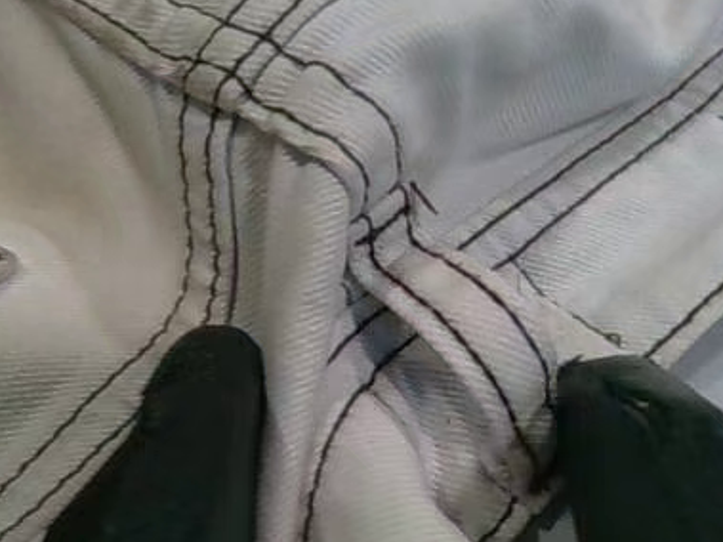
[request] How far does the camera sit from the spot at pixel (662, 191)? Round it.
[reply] ~4 in
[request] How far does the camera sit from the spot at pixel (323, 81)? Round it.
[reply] ~3 in
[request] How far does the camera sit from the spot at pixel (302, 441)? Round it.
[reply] ~3 in
